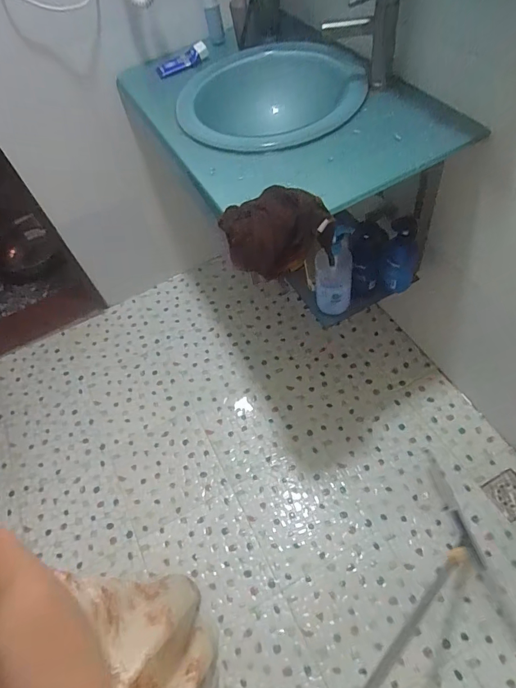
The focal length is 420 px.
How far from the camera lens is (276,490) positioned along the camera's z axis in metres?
1.226

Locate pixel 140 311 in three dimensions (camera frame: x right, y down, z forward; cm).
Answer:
(-46.1, -12.7, 164.4)

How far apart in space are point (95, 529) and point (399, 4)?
151.2 centimetres

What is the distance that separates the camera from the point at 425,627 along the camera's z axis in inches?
38.76

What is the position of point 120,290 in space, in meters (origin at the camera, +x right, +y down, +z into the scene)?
(-0.579, -0.224, 1.768)

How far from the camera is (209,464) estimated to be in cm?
128.1

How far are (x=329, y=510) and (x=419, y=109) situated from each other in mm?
1006

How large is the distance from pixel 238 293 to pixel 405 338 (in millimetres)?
651

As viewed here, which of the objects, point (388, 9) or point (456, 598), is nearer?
point (388, 9)

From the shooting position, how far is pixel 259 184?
0.896m

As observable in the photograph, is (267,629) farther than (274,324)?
No

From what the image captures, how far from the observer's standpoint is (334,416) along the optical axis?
1.331 meters

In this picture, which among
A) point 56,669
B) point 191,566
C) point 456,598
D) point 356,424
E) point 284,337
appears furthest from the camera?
point 284,337

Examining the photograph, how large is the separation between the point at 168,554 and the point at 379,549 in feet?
1.861

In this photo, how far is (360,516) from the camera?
115.9 cm

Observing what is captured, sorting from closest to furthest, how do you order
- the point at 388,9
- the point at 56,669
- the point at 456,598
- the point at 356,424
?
1. the point at 56,669
2. the point at 388,9
3. the point at 456,598
4. the point at 356,424

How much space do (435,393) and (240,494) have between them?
0.679 m

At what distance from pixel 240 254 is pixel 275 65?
2.378 feet

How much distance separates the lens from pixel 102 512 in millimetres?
1229

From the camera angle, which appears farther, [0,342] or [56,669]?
[0,342]

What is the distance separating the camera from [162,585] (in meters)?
1.022

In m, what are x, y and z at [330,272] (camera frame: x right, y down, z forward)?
(0.183, -0.180, 1.054)

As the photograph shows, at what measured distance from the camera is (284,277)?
161.2cm
